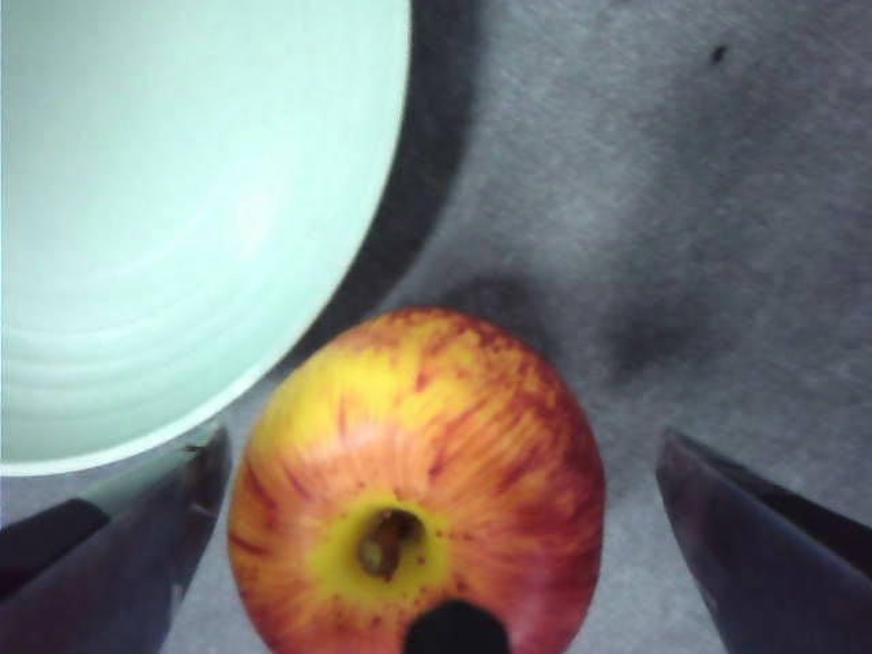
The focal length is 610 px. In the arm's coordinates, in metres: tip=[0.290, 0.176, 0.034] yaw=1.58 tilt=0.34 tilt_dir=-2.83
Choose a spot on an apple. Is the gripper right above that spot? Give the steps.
Apple: pixel (416, 476)
Going straight down, the gripper lands at: (446, 443)
Offset right in the image ≈ -0.001 m
Offset up in the image ≈ 0.004 m
Image right, in the arm's axes = (cos(yaw), sin(yaw)) = (cos(1.58), sin(1.58)) = (-0.009, 1.000)
Image up, in the arm's axes = (-sin(yaw), cos(yaw)) = (-1.000, -0.009)
Move = offset right * image right + offset up * image up = -0.001 * (-0.009, 1.000) + 0.004 * (-1.000, -0.009) = (-0.004, -0.001) m
New position = tip + move = (0.290, 0.176) + (-0.004, -0.001) = (0.286, 0.175) m
Distance to move = sqrt((-0.004)^2 + (-0.001)^2) = 0.004 m
Lined up (within 0.02 m)? 0.004 < 0.02, so yes
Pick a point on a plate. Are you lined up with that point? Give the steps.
Plate: pixel (162, 206)
Going straight down, the gripper lands at: (446, 443)
Offset right in the image ≈ -0.079 m
Offset up in the image ≈ 0.054 m
Image right, in the arm's axes = (cos(yaw), sin(yaw)) = (cos(1.58), sin(1.58)) = (-0.009, 1.000)
Image up, in the arm's axes = (-sin(yaw), cos(yaw)) = (-1.000, -0.009)
Move = offset right * image right + offset up * image up = -0.079 * (-0.009, 1.000) + 0.054 * (-1.000, -0.009) = (-0.053, -0.079) m
New position = tip + move = (0.290, 0.176) + (-0.053, -0.079) = (0.237, 0.097) m
Distance to move = sqrt((-0.053)^2 + (-0.079)^2) = 0.095 m
Lined up (within 0.02 m)? 0.095 >= 0.02, so no
